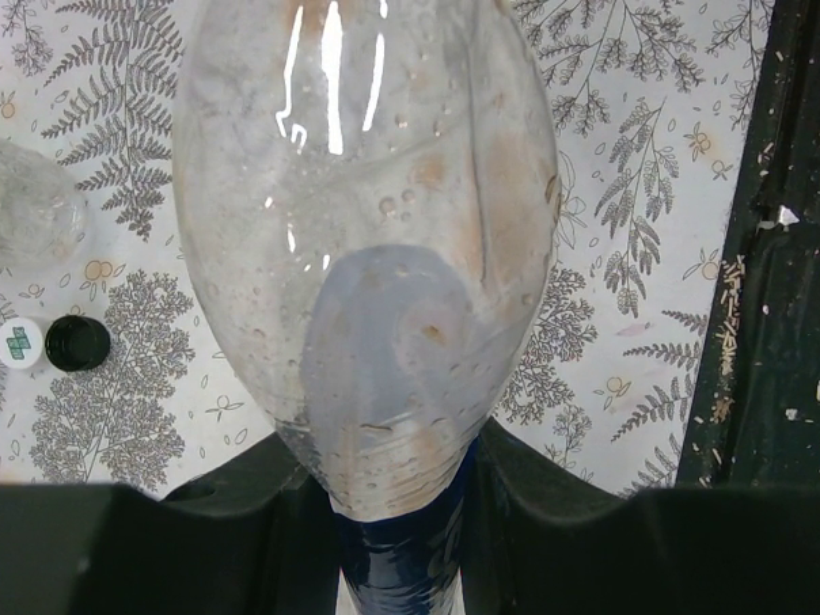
1. distance from camera to the black cap at [78, 340]?
a) 28.9cm b) 62.8cm
a
2. Is the white cap at [19, 342] inside 30cm of the manipulator's finger tips?
a) No b) Yes
b
3. Which way to the black cap at [78, 340] from the tool tip, left or right?
a) right b) left
b
